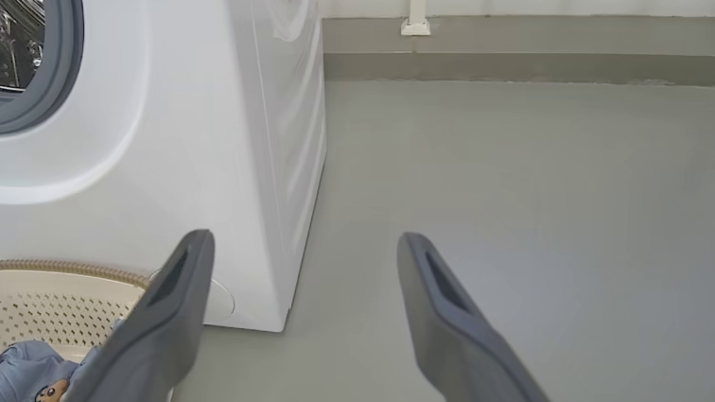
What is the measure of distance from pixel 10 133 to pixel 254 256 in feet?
0.91

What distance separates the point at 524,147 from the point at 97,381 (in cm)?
91.4

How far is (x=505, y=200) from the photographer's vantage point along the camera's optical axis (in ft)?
2.59

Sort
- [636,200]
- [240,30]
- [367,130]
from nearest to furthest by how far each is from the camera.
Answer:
1. [240,30]
2. [636,200]
3. [367,130]

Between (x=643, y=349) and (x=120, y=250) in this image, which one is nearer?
(x=120, y=250)

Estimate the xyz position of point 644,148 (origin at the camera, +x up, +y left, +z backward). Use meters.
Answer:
(0.094, -0.504, -0.893)

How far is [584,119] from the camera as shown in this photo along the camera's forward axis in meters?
0.97

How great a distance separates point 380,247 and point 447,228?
0.11 metres

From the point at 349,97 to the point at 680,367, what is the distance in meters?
0.74

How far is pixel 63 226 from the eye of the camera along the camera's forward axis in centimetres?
47.0

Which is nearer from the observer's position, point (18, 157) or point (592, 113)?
point (18, 157)

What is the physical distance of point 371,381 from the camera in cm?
54.9

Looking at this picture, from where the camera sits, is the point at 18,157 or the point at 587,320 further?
the point at 587,320

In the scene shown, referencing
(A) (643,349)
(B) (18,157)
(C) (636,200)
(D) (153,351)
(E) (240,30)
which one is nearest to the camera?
(D) (153,351)

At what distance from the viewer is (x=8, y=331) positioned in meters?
0.53

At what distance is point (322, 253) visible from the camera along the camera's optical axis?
69.3cm

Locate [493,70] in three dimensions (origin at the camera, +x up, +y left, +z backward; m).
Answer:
(0.296, -0.303, -1.088)

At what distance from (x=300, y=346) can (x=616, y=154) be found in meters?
0.66

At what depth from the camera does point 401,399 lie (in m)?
0.54

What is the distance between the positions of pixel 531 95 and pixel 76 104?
925mm

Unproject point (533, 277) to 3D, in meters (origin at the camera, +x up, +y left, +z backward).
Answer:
(-0.100, -0.231, -0.666)

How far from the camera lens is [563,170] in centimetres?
84.7

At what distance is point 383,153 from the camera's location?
887 mm
